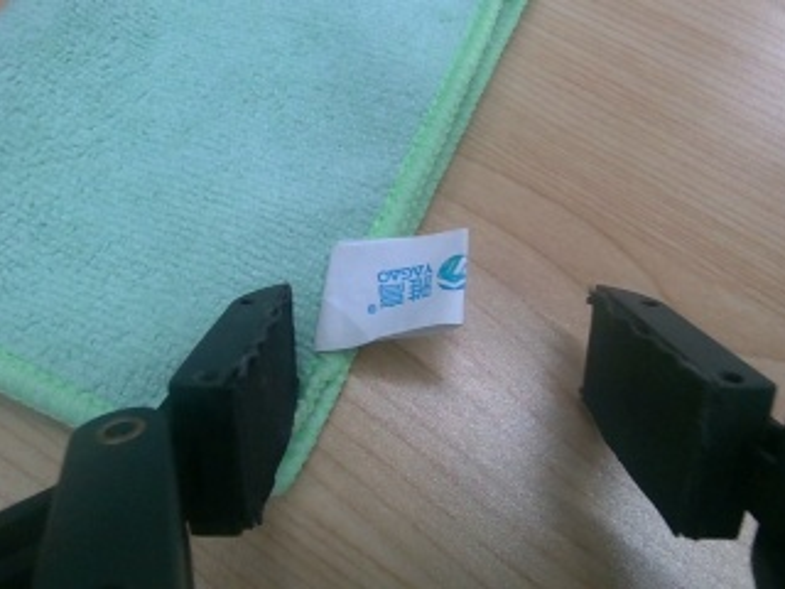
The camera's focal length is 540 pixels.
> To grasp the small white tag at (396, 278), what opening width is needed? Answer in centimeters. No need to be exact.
2 cm.
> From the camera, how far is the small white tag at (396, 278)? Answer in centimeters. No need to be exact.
11 cm.
